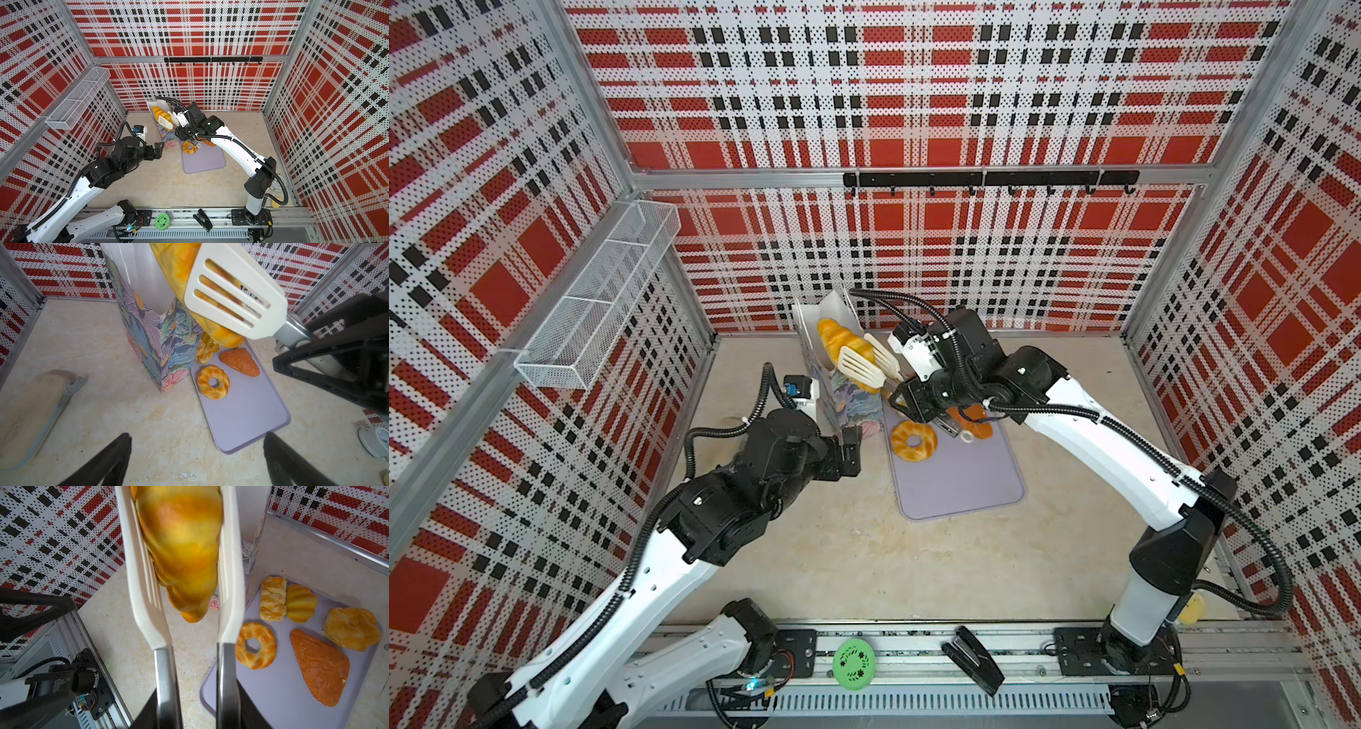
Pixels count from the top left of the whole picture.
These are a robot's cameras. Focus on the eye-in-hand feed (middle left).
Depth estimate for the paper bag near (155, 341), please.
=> Roughly 9.0 inches.
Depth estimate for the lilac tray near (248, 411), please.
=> Roughly 16.6 inches.
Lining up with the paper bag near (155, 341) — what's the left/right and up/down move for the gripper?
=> 2.7 inches left and 0.6 inches up in the tool frame.
